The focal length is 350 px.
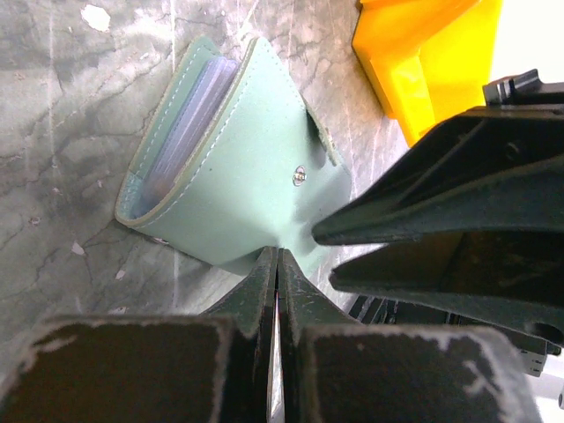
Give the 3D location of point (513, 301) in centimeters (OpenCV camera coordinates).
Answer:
(7.4, 2.8, 10.8)

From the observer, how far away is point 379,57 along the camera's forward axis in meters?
0.216

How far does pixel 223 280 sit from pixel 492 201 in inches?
4.46

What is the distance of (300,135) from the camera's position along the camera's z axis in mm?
141

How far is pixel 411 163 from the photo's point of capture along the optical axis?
5.87 inches

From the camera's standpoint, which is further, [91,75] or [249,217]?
[249,217]

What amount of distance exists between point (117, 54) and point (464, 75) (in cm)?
28.9

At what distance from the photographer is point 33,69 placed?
88mm

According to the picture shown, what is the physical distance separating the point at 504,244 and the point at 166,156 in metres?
0.129

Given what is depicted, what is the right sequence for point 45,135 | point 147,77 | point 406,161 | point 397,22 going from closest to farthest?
point 45,135 < point 147,77 < point 406,161 < point 397,22

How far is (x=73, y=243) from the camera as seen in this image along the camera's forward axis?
0.337ft

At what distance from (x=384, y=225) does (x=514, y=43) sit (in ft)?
1.596

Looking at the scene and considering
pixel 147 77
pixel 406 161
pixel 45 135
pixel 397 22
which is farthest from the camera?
pixel 397 22

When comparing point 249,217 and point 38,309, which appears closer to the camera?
point 38,309

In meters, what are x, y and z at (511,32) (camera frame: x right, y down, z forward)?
(0.303, -0.239, 0.449)

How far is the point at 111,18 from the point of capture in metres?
0.103

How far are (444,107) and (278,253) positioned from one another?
0.770 feet

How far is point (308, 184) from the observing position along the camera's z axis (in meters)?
0.156

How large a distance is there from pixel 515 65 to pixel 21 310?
1.936 feet

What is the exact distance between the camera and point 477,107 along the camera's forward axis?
143mm

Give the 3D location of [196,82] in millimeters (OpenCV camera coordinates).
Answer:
(-31, -49, 129)

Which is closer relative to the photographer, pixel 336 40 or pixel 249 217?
pixel 249 217

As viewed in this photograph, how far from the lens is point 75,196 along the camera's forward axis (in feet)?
0.333
